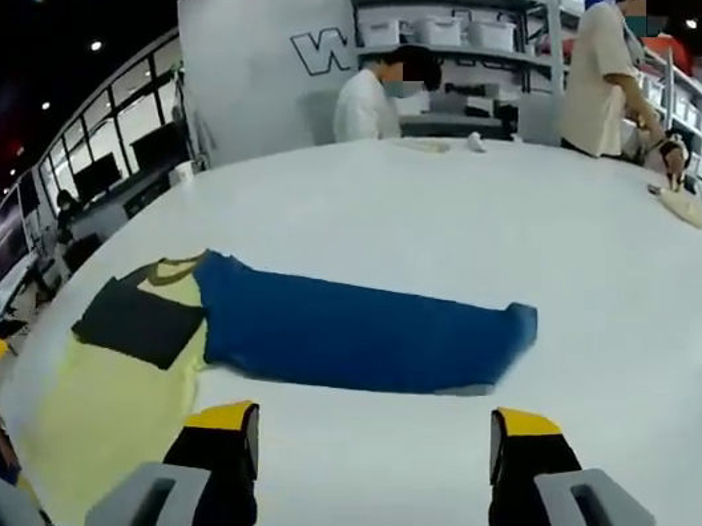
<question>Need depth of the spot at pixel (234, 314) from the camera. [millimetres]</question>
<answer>286</answer>
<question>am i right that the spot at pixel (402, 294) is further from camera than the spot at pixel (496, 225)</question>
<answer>no</answer>
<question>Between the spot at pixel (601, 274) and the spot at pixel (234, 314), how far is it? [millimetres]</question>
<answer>449</answer>
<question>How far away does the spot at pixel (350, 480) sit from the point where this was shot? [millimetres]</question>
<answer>143</answer>
